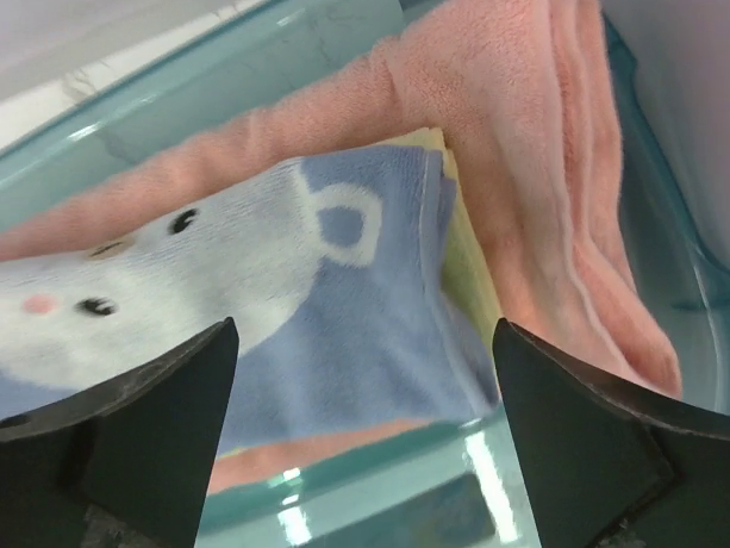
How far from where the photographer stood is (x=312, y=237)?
18.6 cm

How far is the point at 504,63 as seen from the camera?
0.156 meters

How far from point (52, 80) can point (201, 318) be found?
20.2 cm

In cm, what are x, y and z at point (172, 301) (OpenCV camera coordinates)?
(-8.0, 1.2, 19.3)

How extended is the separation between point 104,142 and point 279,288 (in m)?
0.166

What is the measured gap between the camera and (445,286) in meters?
0.203

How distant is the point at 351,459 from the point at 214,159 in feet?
0.587

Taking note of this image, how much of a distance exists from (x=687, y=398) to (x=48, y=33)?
0.367m

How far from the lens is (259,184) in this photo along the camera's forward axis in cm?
18.3

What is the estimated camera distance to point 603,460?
83 millimetres

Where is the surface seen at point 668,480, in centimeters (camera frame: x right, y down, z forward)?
(4.3, 2.9, 6.4)

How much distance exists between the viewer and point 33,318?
7.62 inches

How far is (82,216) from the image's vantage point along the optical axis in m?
0.219

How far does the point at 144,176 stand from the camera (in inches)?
8.66

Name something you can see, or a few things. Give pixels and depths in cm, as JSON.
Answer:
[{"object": "pale-yellow towel", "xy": [467, 263], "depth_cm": 20.0}, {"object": "salmon-pink towel", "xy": [526, 138], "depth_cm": 16.0}, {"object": "tray", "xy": [693, 293], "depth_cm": 17.4}, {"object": "grey-blue towel", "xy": [348, 341], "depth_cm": 20.5}]

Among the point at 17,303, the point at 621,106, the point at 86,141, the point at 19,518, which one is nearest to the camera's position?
the point at 19,518

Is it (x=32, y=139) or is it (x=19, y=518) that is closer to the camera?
(x=19, y=518)

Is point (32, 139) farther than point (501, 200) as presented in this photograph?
Yes
